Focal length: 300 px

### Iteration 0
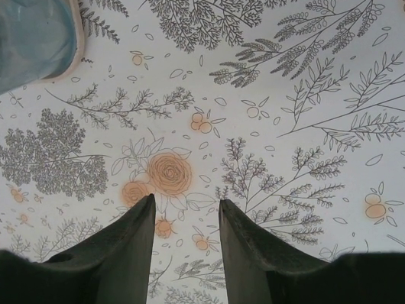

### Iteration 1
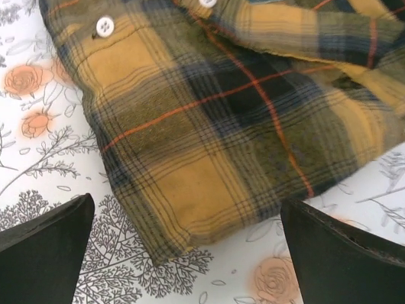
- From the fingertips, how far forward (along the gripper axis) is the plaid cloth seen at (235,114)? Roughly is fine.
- 6 cm.
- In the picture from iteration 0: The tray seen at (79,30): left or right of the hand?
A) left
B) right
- A)
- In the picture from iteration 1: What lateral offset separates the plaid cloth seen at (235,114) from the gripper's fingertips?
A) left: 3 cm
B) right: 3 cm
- B)
